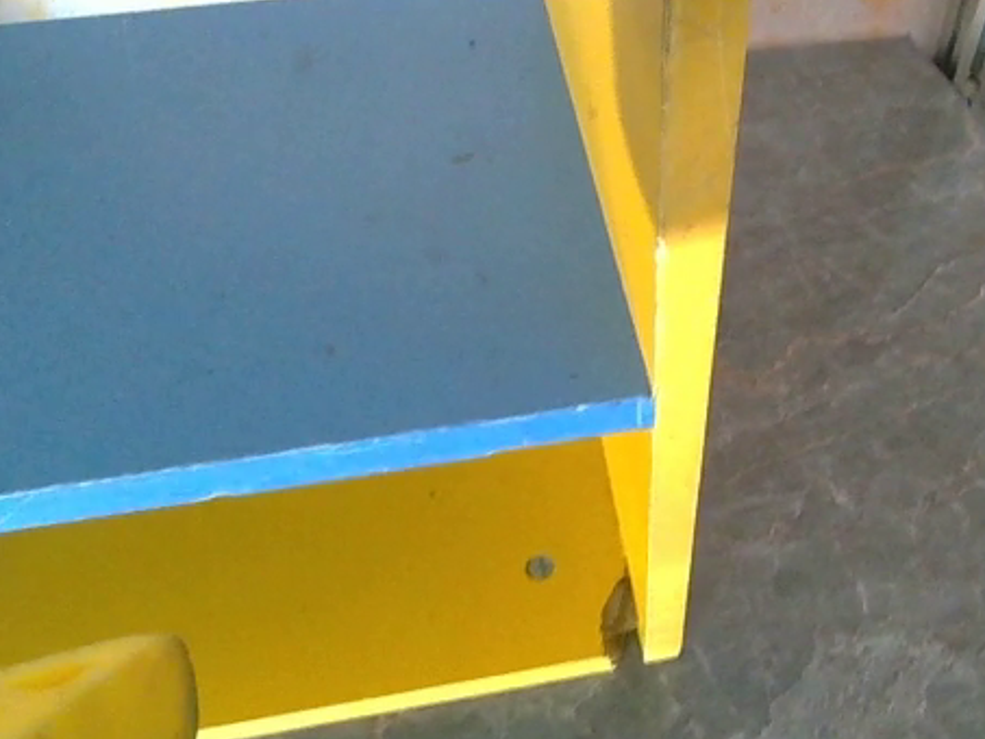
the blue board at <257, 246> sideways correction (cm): left: 9.0
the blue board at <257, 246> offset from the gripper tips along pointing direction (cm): 13.1
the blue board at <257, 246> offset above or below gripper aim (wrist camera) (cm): up: 0.6
